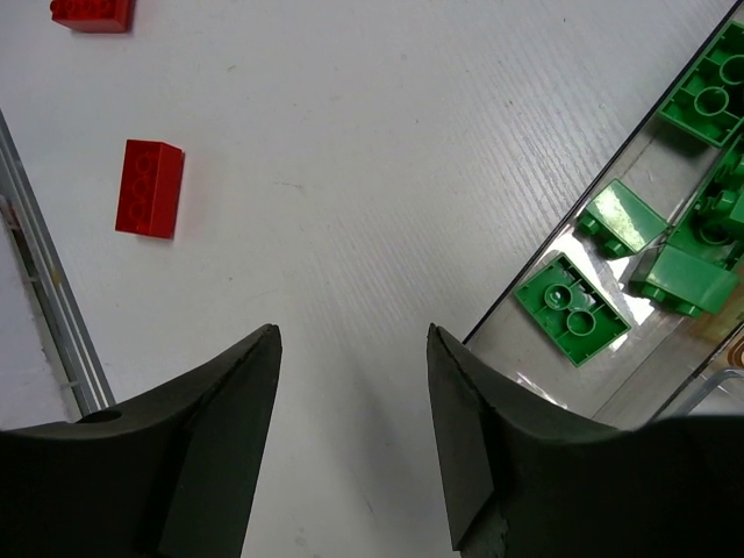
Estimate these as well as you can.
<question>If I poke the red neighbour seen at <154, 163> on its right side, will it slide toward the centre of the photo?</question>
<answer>No</answer>
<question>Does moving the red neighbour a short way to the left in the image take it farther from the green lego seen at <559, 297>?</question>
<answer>Yes</answer>
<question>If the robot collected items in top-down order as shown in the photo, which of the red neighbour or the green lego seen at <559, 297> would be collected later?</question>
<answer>The green lego</answer>
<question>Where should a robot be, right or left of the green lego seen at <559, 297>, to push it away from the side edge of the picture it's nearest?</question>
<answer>Right</answer>
